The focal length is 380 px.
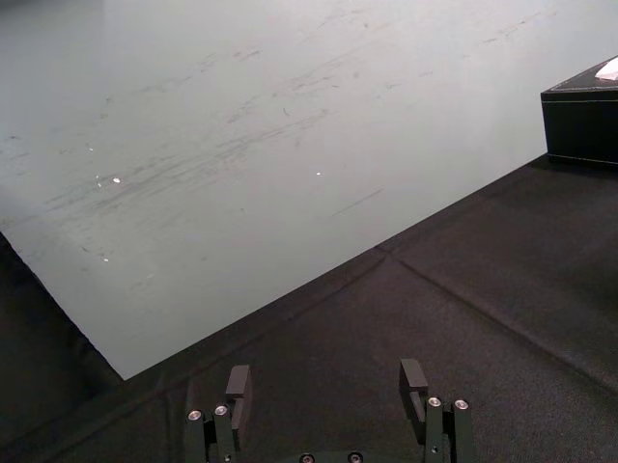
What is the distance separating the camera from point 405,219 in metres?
0.801

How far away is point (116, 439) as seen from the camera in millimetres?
461

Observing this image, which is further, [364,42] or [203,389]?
[364,42]

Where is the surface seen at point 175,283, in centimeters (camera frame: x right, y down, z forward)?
(-24.9, 9.4, 69.5)

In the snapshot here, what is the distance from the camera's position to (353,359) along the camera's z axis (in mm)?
411

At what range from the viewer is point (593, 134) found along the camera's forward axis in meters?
0.465

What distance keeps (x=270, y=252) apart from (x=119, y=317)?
29.5cm

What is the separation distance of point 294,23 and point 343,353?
524mm

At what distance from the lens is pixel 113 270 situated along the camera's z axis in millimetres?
657

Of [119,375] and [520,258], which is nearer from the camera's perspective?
[520,258]

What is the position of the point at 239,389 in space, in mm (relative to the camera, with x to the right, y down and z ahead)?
(-32, 69, 167)

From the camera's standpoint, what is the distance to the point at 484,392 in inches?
11.55

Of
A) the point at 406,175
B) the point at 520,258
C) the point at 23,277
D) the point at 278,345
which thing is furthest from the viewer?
the point at 406,175

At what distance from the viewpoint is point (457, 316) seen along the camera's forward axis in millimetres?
387

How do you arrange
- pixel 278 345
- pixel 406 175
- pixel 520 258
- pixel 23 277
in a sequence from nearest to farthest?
pixel 520 258
pixel 278 345
pixel 23 277
pixel 406 175

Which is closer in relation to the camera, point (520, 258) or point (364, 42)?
point (520, 258)

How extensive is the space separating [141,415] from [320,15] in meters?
0.657

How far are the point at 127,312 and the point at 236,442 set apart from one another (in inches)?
24.44

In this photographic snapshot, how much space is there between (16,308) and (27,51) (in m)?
0.385

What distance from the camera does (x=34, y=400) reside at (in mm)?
585

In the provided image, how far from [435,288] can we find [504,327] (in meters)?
0.111

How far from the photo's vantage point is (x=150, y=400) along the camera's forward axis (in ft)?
1.654

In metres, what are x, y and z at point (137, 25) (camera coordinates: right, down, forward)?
(-0.263, -0.311, 0.571)
